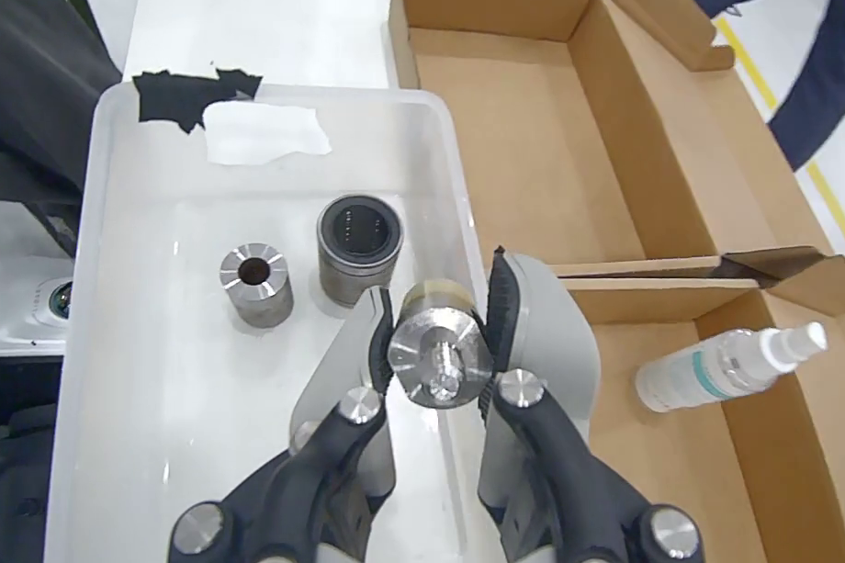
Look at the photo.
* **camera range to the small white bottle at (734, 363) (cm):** 26
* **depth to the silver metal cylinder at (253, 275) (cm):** 27
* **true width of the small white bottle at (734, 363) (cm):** 4
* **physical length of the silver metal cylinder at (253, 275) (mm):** 56
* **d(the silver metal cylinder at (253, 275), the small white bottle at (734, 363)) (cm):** 30
